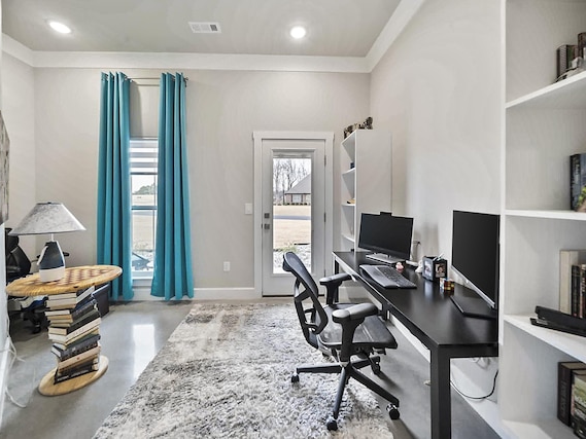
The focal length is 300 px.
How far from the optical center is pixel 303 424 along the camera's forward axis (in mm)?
1617

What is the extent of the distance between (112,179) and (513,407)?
3952mm

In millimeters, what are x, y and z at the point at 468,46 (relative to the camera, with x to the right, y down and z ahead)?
(1115, -1102, 1905)

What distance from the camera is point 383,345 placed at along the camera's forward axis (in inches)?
63.3

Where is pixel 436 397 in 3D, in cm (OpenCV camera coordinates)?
(55, 69, 116)

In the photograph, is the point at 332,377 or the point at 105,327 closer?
the point at 332,377

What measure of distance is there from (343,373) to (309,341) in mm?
279

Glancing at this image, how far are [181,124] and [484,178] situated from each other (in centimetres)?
315

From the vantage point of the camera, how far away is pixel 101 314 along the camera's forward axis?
10.3 ft

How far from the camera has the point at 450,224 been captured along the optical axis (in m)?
2.10

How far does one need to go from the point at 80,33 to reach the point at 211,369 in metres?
3.60

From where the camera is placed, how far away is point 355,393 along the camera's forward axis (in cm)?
187

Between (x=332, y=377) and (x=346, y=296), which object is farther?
(x=346, y=296)

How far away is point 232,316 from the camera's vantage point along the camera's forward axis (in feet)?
10.3

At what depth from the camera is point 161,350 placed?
2.44 m

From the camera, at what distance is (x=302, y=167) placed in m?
3.76

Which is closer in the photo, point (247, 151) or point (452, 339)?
point (452, 339)

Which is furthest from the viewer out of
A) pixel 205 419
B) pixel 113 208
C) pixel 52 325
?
pixel 113 208

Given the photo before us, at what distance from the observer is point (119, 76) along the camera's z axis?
3.43 metres

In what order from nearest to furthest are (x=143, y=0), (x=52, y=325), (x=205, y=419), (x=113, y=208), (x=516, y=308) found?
(x=516, y=308)
(x=205, y=419)
(x=52, y=325)
(x=143, y=0)
(x=113, y=208)

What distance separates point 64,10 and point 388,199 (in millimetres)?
3611

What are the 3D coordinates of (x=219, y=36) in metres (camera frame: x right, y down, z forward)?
(-0.79, -1.98, 3.20)

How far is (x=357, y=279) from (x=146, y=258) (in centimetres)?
282
